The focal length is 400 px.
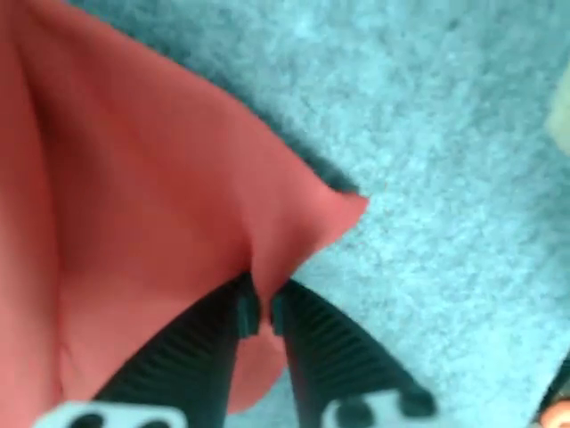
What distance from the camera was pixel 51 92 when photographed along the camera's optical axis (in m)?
0.09

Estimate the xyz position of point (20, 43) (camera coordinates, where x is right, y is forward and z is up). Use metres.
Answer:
(-0.052, 0.079, 0.034)

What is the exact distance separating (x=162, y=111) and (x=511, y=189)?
9.5 centimetres

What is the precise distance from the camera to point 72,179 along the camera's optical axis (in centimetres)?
9.7

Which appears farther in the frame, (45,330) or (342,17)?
(45,330)

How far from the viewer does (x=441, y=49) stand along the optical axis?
3.59 inches

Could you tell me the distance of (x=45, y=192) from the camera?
95 mm

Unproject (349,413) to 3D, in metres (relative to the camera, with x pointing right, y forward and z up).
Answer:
(0.012, 0.073, -0.036)

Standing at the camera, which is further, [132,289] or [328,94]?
[132,289]

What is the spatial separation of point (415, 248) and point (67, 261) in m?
0.10

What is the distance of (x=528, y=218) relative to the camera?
0.391 ft

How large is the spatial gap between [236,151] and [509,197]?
7.9 centimetres

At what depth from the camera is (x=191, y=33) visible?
85 mm

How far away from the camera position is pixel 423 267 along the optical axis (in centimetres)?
12.5

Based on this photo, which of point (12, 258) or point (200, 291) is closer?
point (12, 258)

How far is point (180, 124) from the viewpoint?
3.56 inches

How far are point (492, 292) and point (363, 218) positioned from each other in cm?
5.6
